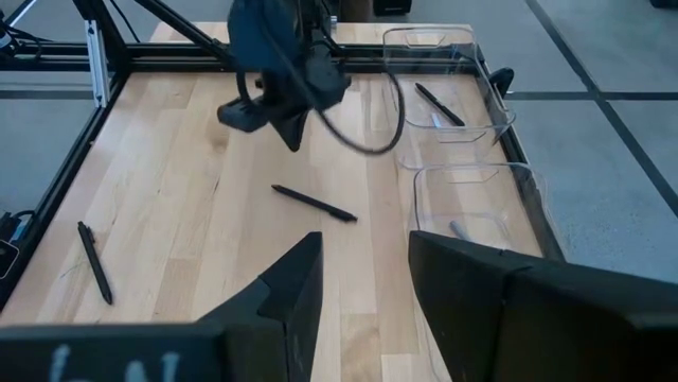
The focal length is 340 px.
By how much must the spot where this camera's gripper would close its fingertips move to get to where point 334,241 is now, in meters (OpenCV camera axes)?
(-0.016, 0.057, 0.384)

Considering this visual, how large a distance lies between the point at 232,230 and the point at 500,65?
2.213m

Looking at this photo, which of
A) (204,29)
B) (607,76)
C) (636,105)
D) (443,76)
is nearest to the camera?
(443,76)

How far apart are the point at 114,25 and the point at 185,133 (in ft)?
0.834

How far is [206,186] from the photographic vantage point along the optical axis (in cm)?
54.3

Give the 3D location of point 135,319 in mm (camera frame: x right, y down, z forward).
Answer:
(-253, 163, 424)

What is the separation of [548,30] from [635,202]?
58.58 inches

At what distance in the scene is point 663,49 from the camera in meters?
2.327

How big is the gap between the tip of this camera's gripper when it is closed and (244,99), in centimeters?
33.1

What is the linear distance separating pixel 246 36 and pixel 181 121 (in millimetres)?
382

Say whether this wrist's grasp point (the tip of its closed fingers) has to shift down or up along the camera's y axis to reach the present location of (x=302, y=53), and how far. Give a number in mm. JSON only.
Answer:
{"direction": "up", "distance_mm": 159}

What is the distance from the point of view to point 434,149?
0.599m

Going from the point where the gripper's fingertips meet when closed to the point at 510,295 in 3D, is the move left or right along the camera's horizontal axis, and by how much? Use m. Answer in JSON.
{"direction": "right", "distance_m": 0.020}

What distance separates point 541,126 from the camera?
1854 millimetres

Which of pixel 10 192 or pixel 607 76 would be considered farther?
pixel 607 76

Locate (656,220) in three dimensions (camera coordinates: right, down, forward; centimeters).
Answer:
(142.6, 14.1, 151.9)

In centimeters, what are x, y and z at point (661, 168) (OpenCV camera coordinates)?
(162.0, -10.3, 169.8)

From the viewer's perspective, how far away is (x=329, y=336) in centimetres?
41.9

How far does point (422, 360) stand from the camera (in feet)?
1.331

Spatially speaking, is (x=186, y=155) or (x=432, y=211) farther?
(x=186, y=155)

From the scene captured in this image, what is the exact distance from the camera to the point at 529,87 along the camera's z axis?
2049 mm

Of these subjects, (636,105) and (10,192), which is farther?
(636,105)

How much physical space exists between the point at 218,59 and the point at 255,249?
43.1cm

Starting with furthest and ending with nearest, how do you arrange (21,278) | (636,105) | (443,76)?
1. (636,105)
2. (443,76)
3. (21,278)

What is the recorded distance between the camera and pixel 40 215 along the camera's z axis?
500 millimetres

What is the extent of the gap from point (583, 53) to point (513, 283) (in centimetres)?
289.0

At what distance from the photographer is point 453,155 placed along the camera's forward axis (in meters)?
0.592
